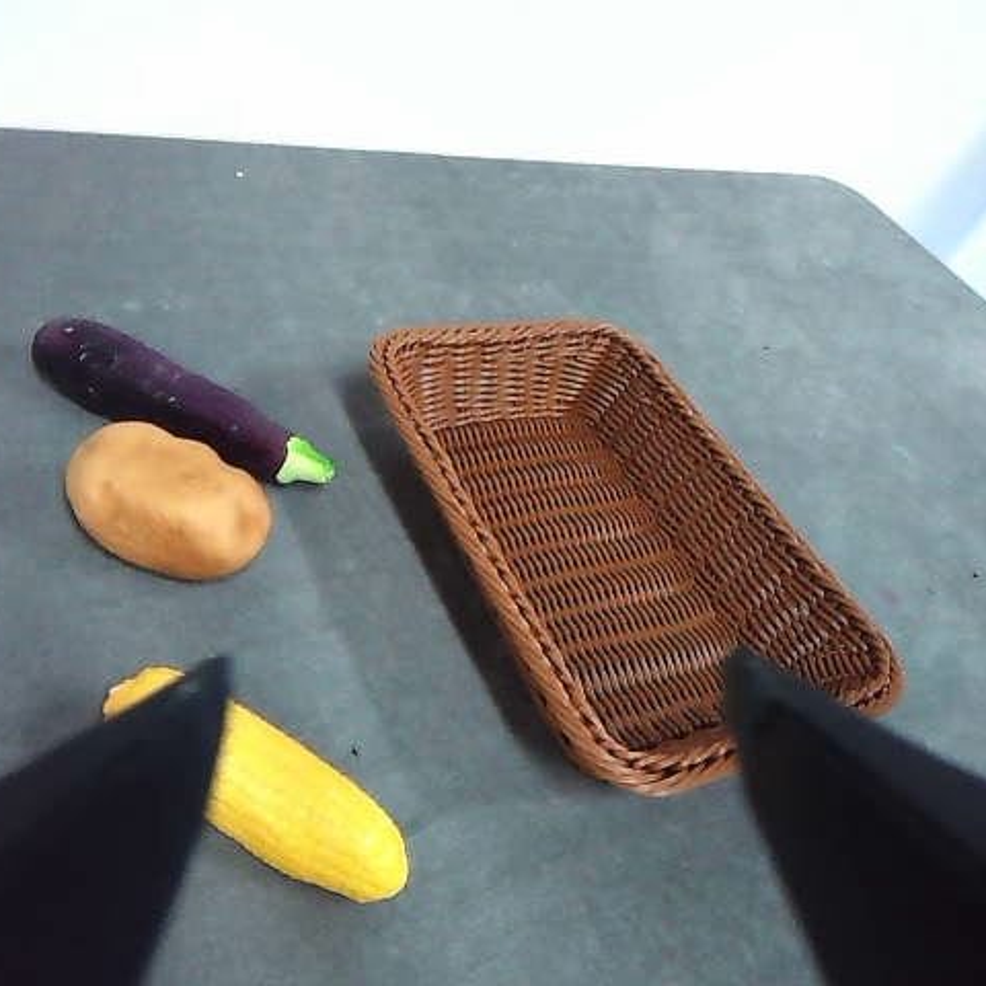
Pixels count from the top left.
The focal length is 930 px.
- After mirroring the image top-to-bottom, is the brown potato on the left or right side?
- Left
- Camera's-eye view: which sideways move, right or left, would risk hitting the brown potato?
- Left
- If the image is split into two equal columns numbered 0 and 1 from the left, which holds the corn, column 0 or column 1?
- Column 0
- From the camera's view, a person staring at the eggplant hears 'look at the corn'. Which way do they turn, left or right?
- Right
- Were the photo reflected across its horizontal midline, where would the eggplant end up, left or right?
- Left
